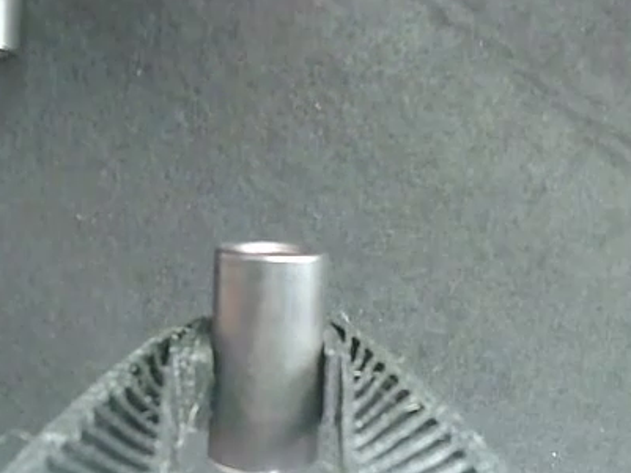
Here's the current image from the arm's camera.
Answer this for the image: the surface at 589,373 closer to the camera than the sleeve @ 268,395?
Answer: No.
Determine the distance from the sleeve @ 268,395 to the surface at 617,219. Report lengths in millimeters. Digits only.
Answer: 203
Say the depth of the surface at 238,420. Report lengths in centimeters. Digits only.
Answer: 12.2
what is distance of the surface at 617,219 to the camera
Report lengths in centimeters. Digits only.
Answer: 27.9
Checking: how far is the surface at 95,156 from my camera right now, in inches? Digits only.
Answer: 9.1
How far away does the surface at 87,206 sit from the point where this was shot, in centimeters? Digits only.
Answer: 23.1
